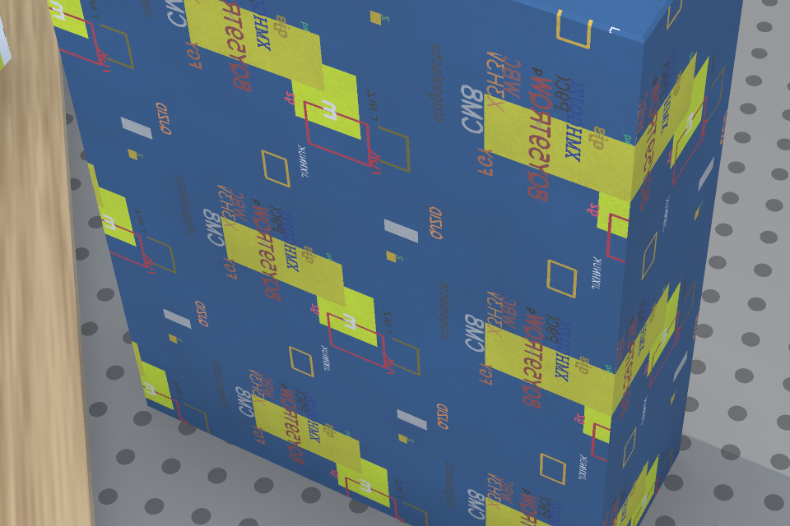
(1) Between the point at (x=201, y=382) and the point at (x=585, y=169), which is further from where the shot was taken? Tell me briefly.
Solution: The point at (x=201, y=382) is more distant.
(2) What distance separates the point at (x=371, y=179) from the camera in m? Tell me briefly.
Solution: Roughly 0.403 meters.
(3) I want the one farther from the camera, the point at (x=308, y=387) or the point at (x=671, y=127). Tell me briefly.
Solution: The point at (x=308, y=387) is the farther one.
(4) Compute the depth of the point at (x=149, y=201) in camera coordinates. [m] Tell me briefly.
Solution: The depth is 0.458 meters.
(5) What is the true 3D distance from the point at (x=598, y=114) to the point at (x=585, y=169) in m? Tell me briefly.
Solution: Close to 0.017 meters.
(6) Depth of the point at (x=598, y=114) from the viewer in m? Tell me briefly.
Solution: I'd estimate 0.350 meters.
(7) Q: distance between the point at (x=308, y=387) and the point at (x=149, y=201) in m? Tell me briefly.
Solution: 0.069 meters or so.
